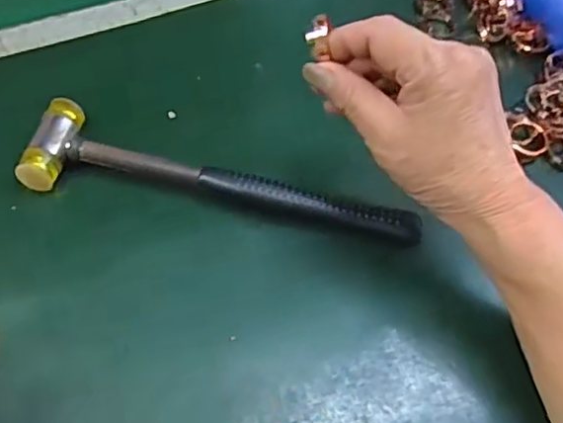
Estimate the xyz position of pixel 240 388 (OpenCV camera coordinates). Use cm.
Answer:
(-2.2, 9.3, 32.2)

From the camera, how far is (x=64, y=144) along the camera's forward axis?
0.370 meters

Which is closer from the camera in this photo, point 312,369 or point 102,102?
point 312,369

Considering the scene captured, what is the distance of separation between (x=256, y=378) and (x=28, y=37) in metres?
0.302

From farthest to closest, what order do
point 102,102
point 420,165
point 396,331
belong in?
point 102,102 → point 396,331 → point 420,165

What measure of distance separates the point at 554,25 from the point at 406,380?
11.62 inches

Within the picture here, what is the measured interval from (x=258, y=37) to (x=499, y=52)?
0.183 m

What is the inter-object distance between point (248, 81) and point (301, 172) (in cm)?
9.0

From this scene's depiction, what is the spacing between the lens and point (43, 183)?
0.361 metres

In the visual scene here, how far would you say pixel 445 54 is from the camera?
29.8 centimetres

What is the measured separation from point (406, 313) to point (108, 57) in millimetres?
273

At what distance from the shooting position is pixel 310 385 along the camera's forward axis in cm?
32.8

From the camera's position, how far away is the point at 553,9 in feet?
1.558

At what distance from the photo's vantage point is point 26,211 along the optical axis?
363 millimetres

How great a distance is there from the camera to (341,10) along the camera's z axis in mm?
479

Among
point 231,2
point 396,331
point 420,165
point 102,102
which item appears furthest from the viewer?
point 231,2

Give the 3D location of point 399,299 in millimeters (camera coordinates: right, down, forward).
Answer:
(66, 50, 358)

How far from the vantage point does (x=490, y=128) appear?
0.308 m

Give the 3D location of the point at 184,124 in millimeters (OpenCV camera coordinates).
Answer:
(-66, -59, 416)

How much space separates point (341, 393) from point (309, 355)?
25 mm

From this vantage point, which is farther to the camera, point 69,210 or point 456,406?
point 69,210

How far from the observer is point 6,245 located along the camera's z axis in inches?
13.71
